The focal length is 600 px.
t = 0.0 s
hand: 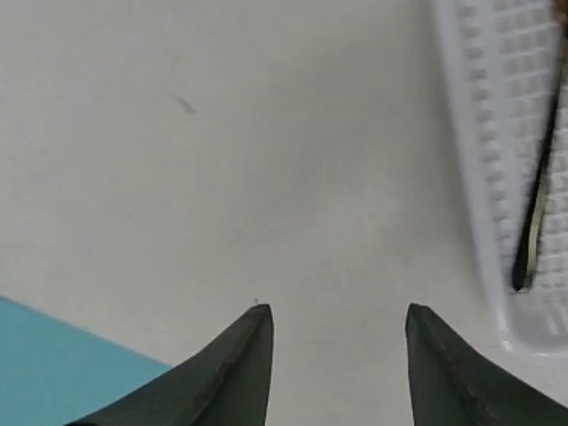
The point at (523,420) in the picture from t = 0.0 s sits seven centimetres from the camera.
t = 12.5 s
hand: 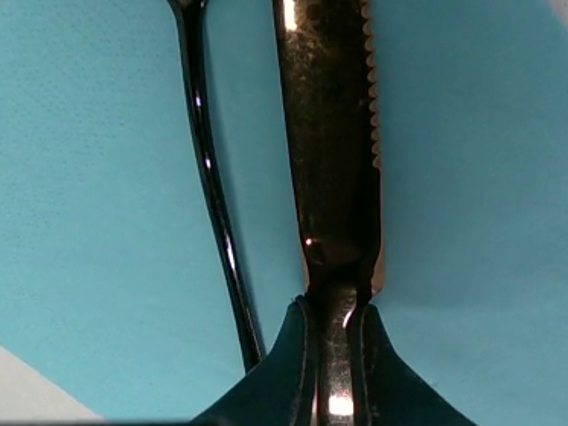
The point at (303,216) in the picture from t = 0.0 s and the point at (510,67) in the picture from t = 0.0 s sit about thirteen centimetres from each other.
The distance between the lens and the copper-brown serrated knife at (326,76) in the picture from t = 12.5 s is eleven centimetres.
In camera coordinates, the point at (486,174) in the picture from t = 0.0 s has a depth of twenty-nine centimetres.
